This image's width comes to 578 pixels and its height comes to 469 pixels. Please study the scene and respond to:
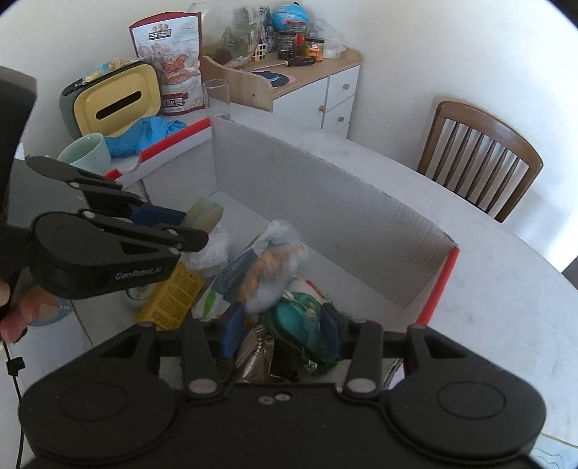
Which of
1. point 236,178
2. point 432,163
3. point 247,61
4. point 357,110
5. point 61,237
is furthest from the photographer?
point 357,110

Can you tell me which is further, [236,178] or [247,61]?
[247,61]

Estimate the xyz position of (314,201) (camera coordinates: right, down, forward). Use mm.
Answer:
(29, -42, 253)

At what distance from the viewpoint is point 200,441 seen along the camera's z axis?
0.128 ft

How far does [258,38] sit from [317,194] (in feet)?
2.42

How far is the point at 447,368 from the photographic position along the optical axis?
5.7 cm

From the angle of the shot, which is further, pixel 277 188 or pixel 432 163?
pixel 432 163

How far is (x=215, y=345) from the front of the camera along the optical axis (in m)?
0.09

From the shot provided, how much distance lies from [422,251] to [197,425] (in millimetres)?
202

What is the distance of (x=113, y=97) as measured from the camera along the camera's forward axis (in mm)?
363

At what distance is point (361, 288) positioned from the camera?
0.27 m

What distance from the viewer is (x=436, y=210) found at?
352 millimetres

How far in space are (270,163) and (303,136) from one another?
0.23 meters

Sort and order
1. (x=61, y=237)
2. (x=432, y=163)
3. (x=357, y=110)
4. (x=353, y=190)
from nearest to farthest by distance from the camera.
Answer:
(x=61, y=237), (x=353, y=190), (x=432, y=163), (x=357, y=110)

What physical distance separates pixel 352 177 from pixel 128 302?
250 millimetres

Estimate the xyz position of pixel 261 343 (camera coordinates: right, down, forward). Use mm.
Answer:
(-15, 67, 175)

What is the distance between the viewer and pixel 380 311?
9.94 inches

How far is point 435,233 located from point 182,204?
0.28 m

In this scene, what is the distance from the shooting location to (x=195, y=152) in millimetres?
286

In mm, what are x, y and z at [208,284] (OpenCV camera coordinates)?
(-69, 36, 240)

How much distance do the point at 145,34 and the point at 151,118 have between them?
224 millimetres

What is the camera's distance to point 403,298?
0.24 metres
